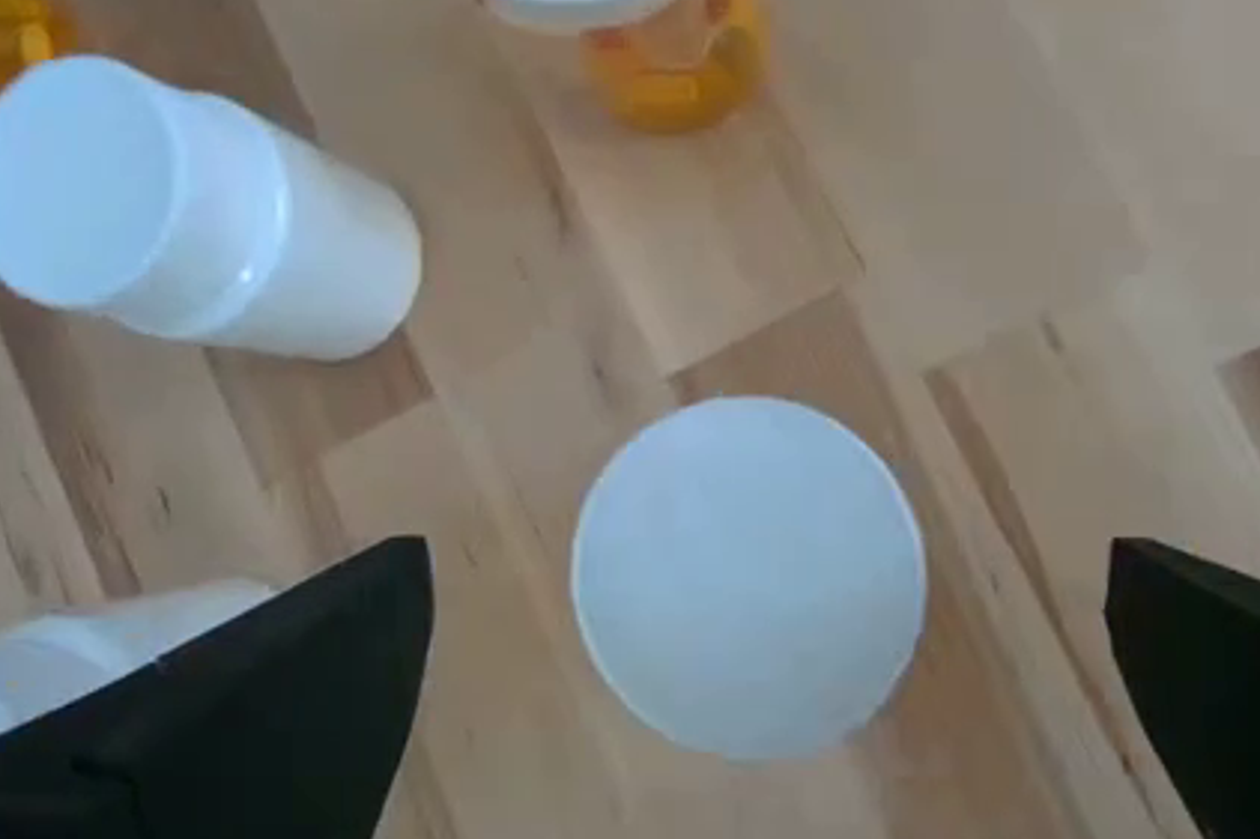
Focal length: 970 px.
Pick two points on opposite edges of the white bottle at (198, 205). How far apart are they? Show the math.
Actual size ≈ 3.7 cm
Endpoints: (155, 335), (232, 105)
Size in pixels = √((232 - 155)² + (335 - 105)²) = 243 px
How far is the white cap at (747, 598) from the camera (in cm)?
11.9
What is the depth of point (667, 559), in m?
0.121
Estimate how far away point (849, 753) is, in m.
0.181
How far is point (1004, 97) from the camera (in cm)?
18.1
